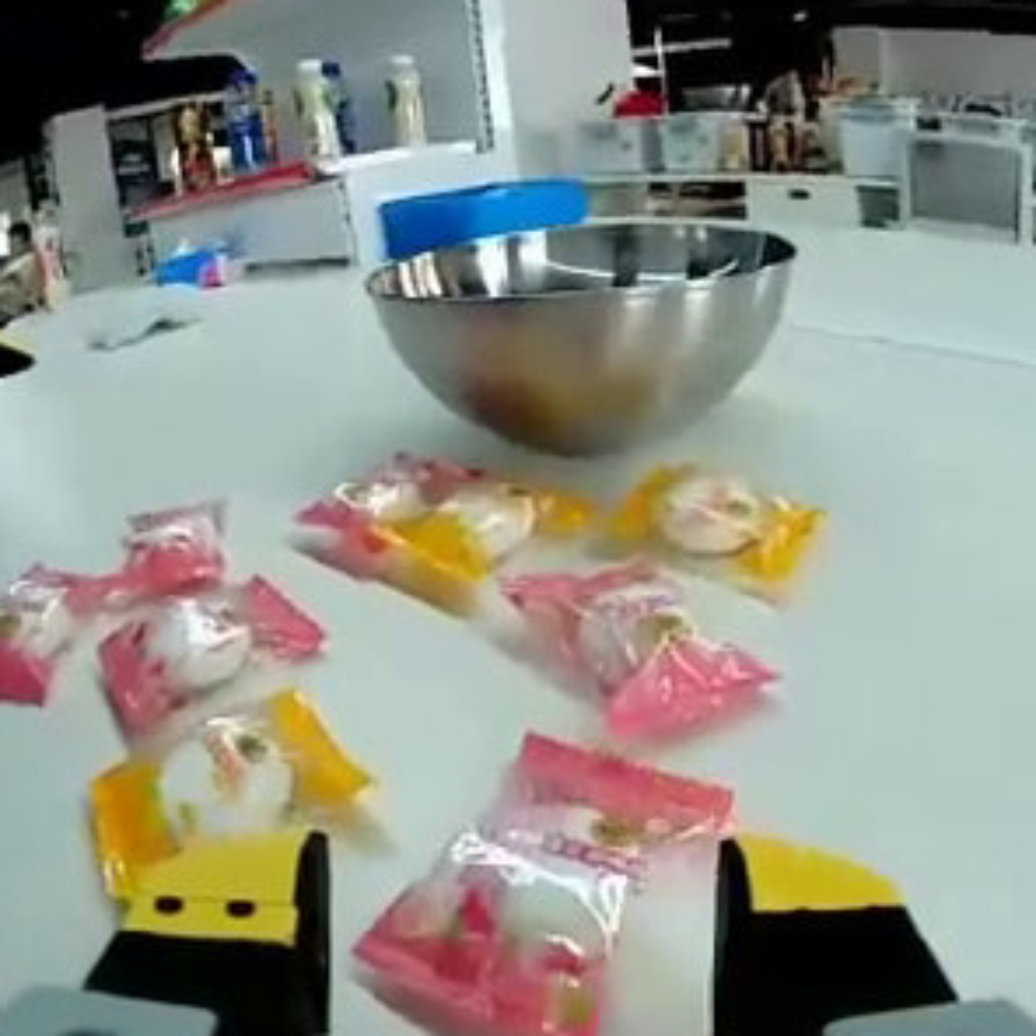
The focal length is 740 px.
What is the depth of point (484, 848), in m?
0.136
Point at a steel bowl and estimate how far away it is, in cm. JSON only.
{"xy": [575, 341], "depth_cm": 26.0}
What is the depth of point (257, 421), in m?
0.450
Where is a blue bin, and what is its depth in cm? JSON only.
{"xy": [523, 204], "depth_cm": 101.6}
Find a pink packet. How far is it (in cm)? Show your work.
Location: (621, 631)
Edge pixels: (592, 685), (676, 592)
Size in pixels = √((676 − 592)² + (685 − 592)²) = 125 px
Real size ≈ 3.5 cm
Depth = focal length × real size ÷ size in pixels = 740 × 3.5 ÷ 125 = 20.7 cm
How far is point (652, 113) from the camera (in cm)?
260.0
